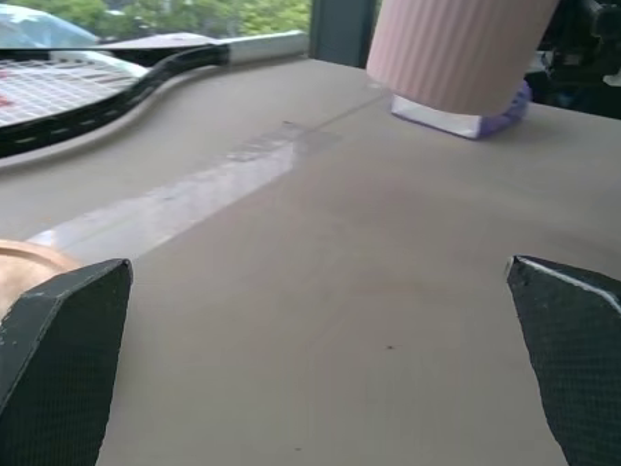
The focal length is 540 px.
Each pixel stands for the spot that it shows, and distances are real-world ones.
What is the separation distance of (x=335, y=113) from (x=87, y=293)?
487 mm

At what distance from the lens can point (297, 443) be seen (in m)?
0.177

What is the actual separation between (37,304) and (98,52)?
1.925ft

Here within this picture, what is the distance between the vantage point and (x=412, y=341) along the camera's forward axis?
0.760 ft

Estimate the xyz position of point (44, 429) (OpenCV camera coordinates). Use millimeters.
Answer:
(-32, 24, 63)

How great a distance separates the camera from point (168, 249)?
0.277 metres

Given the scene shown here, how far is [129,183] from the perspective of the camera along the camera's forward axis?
348mm

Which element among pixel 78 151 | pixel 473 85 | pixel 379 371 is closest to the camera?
pixel 379 371

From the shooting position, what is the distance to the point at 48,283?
78mm

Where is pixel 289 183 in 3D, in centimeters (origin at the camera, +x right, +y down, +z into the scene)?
(-1.5, -3.4, 37.1)

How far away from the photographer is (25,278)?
226 millimetres

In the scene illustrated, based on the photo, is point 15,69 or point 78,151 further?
point 15,69

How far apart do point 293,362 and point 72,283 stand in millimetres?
144

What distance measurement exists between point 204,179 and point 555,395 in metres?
0.305

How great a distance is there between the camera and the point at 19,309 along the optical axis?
0.069 m

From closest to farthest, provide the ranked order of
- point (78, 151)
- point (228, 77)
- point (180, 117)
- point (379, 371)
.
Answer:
point (379, 371)
point (78, 151)
point (180, 117)
point (228, 77)

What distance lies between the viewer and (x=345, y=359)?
0.712ft

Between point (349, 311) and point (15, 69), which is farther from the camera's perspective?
point (15, 69)

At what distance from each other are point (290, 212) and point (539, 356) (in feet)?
0.792

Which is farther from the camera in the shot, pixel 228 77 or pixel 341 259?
pixel 228 77

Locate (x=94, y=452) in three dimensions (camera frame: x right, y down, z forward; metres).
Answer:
(-0.032, 0.032, 0.076)

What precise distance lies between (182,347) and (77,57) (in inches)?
18.72

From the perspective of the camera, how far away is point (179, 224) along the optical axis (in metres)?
0.305
